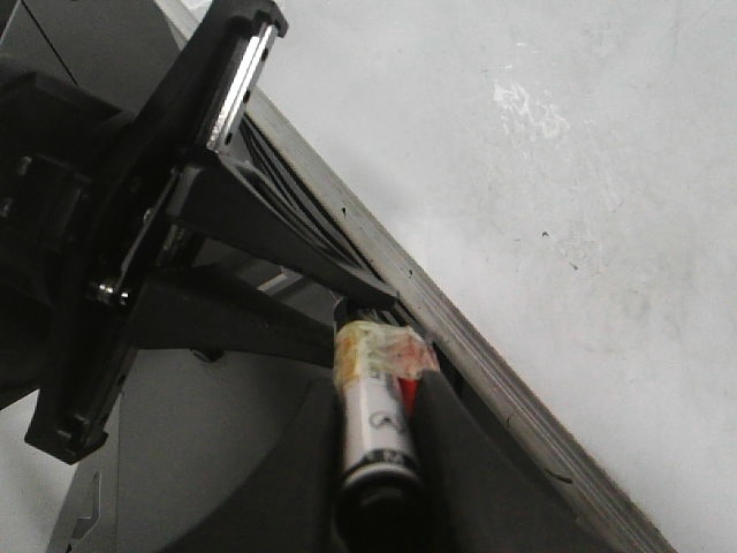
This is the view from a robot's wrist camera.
Question: Work out how far the point at (510,339) is from the camera's viewpoint.
A) 24.5cm B) 14.5cm
Answer: A

Question: Depth reading at the point at (283,239)?
A) 16.1cm B) 10.4cm
Answer: A

Question: Depth of the point at (7,228) from the viewer?
A) 8.7cm B) 15.6cm
Answer: B

Question: Which is farther out, the point at (171,404) or the point at (613,224)?
A) the point at (613,224) B) the point at (171,404)
Answer: B

